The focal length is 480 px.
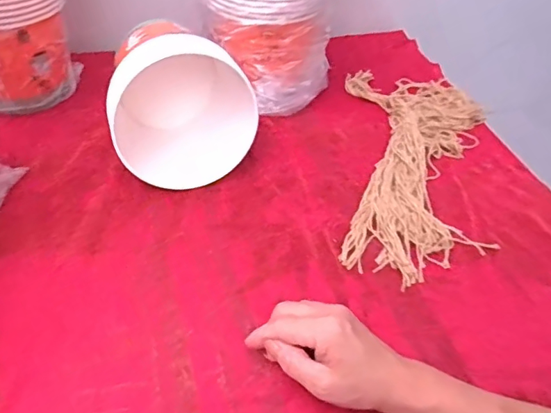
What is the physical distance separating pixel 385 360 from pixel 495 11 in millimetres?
580

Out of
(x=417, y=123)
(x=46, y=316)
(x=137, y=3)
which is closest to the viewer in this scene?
(x=46, y=316)

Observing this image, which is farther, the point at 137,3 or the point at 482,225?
the point at 137,3

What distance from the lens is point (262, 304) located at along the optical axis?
0.463 m

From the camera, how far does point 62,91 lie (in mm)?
691

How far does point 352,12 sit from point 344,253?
2.237ft

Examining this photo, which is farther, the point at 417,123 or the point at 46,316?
the point at 417,123

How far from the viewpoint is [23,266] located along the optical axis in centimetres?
46.8

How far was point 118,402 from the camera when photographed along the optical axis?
1.247ft

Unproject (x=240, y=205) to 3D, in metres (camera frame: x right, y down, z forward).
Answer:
(-0.043, -0.001, 0.568)

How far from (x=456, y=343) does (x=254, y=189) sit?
0.892 feet

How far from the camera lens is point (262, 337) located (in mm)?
407

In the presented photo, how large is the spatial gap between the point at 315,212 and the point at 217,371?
8.93 inches

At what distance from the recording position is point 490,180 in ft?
2.122

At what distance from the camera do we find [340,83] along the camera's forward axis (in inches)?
31.15

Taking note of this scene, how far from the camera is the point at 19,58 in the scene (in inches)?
23.89

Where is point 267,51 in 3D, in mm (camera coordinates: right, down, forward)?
(-13, -207, 654)

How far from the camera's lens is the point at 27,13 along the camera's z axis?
588 mm

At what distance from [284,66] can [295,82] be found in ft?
0.097

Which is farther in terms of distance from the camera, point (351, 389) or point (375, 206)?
point (375, 206)

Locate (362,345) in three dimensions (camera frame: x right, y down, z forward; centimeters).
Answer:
(6.6, 10.8, 37.8)

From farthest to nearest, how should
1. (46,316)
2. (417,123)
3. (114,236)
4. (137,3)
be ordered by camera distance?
(137,3)
(417,123)
(114,236)
(46,316)
